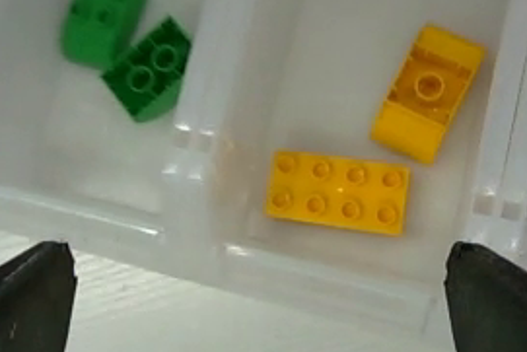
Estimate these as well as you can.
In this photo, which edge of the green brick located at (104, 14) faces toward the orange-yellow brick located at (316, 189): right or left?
Right
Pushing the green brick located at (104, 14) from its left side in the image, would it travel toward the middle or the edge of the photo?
The middle
